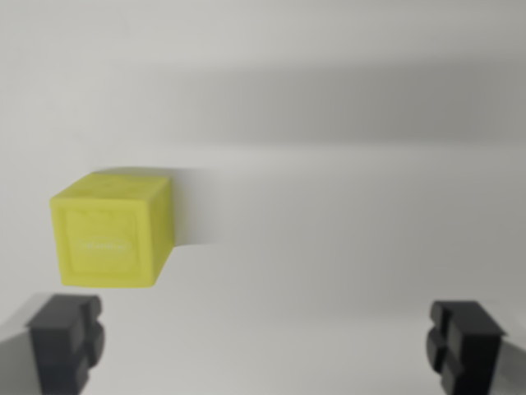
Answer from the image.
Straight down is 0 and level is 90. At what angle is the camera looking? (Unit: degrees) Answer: about 18 degrees
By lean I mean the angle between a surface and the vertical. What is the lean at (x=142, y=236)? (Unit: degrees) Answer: about 87 degrees
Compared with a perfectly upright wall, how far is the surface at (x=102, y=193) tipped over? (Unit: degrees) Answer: about 3 degrees
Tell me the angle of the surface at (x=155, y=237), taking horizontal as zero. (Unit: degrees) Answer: about 88 degrees
